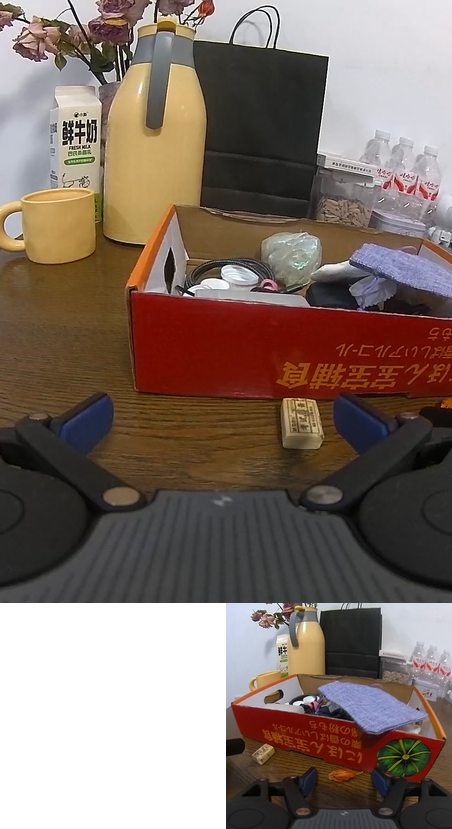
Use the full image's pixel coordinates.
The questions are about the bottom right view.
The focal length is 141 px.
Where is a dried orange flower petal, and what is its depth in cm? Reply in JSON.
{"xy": [344, 774], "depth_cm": 15.7}
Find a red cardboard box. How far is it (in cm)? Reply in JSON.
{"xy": [325, 740], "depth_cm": 15.9}
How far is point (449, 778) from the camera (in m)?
0.16
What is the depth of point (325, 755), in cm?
17.6
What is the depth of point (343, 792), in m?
0.15
